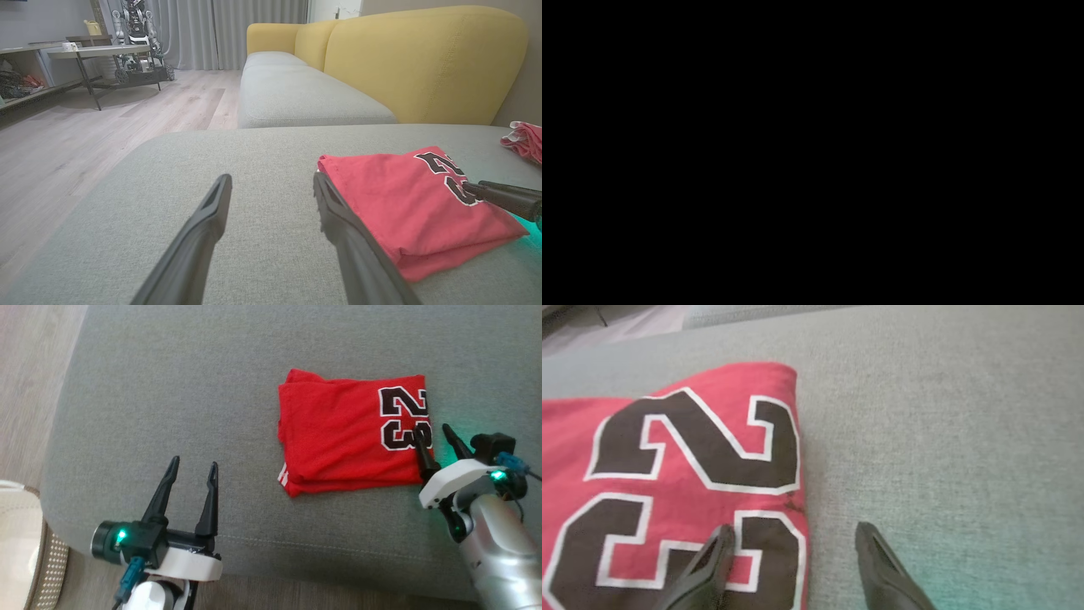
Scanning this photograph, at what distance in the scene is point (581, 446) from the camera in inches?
4.52

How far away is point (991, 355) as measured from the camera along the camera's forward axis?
188 mm

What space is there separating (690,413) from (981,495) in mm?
115

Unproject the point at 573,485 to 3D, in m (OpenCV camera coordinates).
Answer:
(-0.088, 0.010, 0.104)

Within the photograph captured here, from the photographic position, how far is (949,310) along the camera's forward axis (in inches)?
9.87

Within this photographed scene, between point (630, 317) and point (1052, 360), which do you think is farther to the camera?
point (630, 317)

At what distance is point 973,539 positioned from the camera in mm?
106

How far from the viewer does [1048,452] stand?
0.129m

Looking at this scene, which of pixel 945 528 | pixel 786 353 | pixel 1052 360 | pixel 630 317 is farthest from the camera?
pixel 630 317

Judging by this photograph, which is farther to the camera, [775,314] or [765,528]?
[775,314]

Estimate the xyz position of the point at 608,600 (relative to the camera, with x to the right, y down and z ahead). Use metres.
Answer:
(-0.062, 0.043, 0.082)

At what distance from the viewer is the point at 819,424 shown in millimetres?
162

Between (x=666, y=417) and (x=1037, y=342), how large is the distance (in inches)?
8.18

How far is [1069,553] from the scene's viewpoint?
0.099 m

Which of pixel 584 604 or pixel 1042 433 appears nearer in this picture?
pixel 584 604

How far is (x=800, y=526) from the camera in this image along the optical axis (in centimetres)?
10.1

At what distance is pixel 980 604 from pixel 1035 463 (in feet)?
0.216

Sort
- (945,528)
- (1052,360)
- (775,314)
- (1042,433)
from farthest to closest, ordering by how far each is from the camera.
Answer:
(775,314) → (1052,360) → (1042,433) → (945,528)

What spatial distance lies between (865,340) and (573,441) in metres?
0.188

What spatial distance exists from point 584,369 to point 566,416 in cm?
22.0

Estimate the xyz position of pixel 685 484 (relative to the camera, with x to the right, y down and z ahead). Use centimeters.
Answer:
(-4.4, 0.9, 10.0)

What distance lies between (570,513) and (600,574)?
0.027 metres

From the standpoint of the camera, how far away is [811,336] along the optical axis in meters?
0.250
